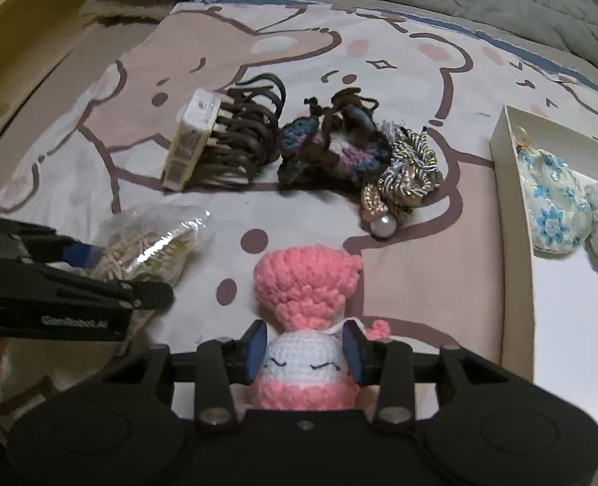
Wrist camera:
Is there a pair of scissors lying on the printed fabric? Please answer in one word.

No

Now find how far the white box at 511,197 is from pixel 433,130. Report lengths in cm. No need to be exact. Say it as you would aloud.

eleven centimetres

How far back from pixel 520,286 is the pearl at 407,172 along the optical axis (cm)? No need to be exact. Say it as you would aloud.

four centimetres

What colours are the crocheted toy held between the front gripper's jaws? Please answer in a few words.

Pink and white

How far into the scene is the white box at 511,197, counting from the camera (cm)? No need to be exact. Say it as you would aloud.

nineteen centimetres

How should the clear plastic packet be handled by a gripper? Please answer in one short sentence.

Grip it gently so that the thin plastic does not tear.

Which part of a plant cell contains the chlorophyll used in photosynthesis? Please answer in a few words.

The chloroplasts

